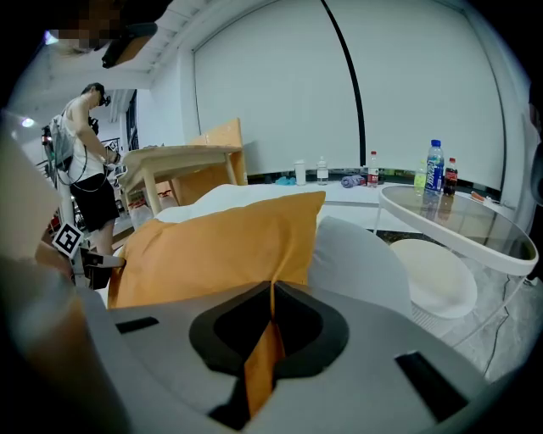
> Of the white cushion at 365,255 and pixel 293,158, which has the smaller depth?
The white cushion at 365,255
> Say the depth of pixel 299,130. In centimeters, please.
90cm
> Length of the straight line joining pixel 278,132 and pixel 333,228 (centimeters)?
106cm
